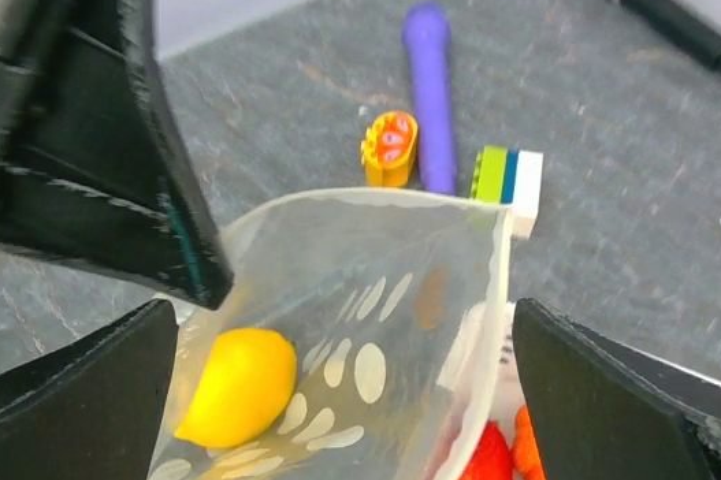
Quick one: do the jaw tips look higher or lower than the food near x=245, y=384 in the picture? Higher.
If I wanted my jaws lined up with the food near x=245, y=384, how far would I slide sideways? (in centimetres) 6.1 cm to the left.
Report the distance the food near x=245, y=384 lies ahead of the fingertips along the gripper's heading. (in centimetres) 7.7 cm.
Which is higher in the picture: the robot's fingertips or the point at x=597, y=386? The robot's fingertips.
